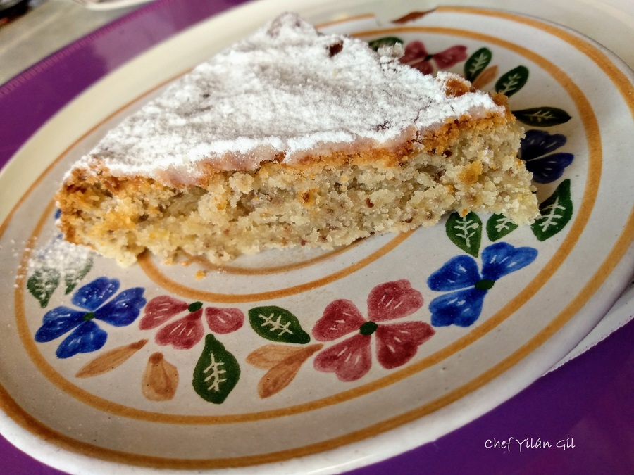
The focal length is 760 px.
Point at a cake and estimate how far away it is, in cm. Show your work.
Pixel: (296, 154)
Opposite edges: (63, 182), (518, 126)
Span in the image = sqrt((518 - 63)^2 + (182 - 126)^2) = 458 px
Actual span ≈ 11.5 cm
Depth = focal length * actual span / span in the image = 760 * 11.5 / 458 = 19.1 cm
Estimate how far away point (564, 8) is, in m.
0.228
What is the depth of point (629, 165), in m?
0.167
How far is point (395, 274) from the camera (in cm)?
17.8
